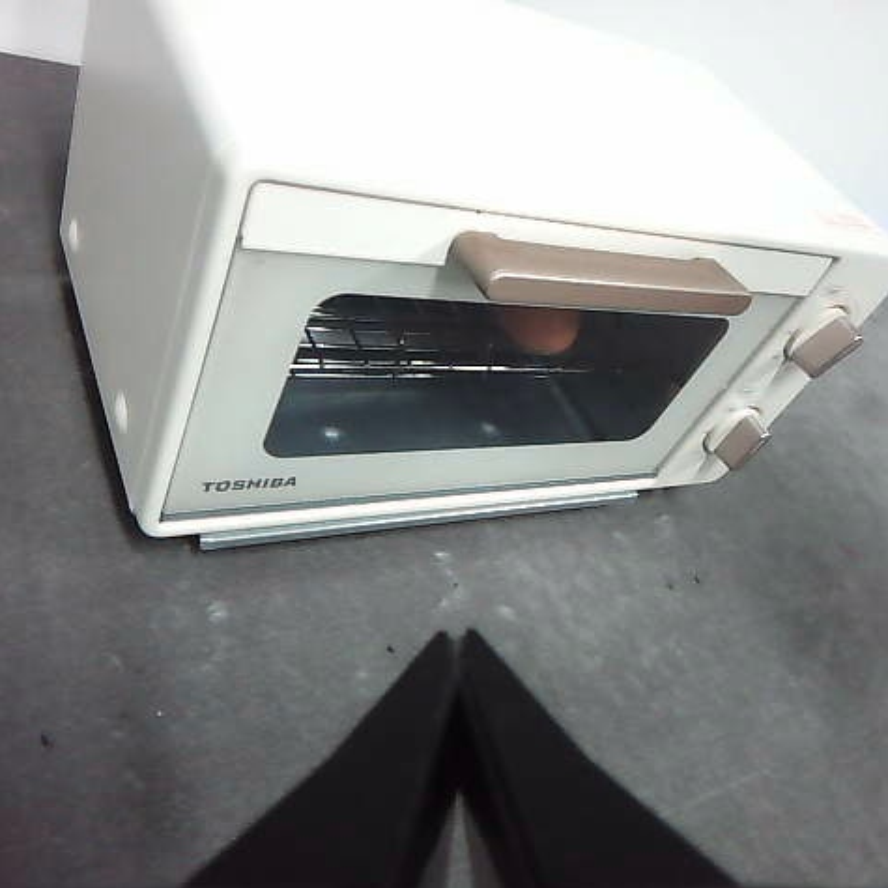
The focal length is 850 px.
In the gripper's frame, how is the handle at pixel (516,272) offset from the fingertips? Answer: right: 18 millimeters, up: 28 millimeters, forward: 180 millimeters
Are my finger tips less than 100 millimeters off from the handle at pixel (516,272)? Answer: no
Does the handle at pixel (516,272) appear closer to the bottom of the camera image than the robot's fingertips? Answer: no
